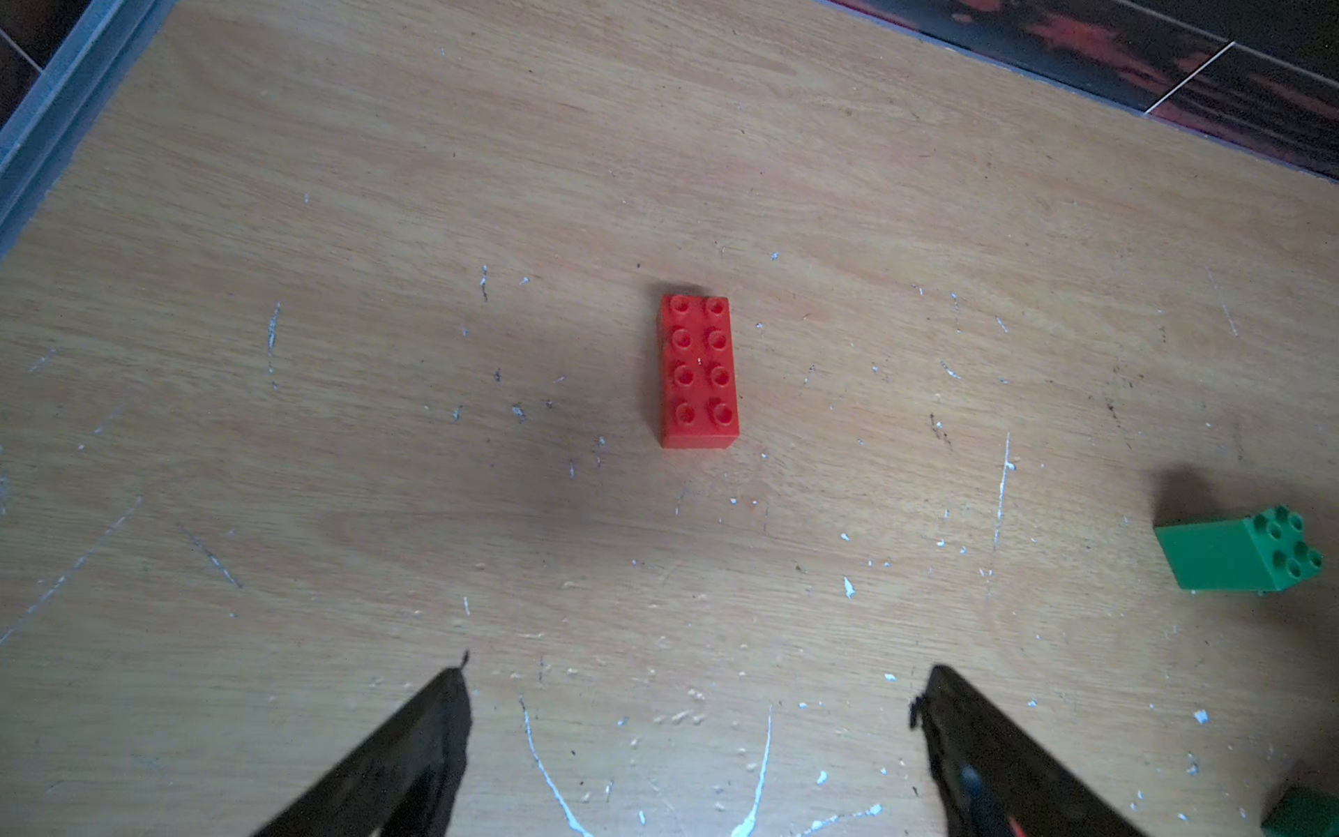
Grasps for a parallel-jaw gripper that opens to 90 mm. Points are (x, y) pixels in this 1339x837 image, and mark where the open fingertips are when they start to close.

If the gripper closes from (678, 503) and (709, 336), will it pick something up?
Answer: No

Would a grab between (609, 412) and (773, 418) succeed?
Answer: Yes

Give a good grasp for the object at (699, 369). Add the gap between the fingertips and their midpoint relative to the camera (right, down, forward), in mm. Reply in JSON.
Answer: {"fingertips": [[634, 375], [747, 379]], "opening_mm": 55, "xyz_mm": [4, -21, 222]}

